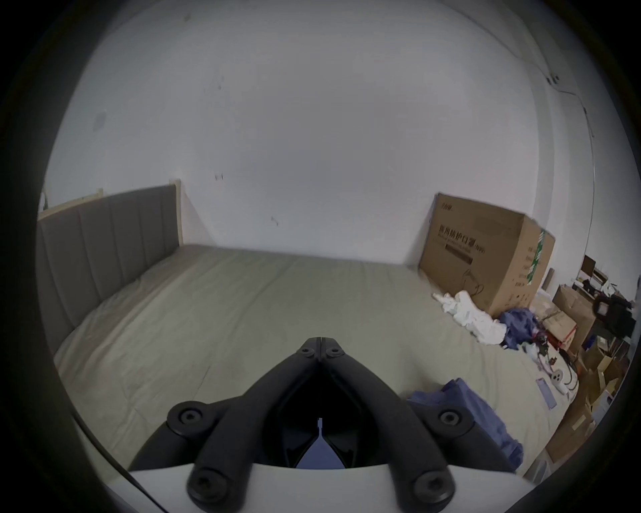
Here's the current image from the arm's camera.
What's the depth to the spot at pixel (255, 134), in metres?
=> Around 0.802 metres
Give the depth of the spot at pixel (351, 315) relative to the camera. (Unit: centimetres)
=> Around 59.6 centimetres
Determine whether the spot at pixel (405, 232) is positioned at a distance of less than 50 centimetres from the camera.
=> No
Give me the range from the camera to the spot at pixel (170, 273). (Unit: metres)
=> Around 0.633 metres
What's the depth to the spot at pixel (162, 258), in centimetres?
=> Around 74.3 centimetres
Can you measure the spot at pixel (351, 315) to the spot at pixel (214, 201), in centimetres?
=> Around 90.4 centimetres
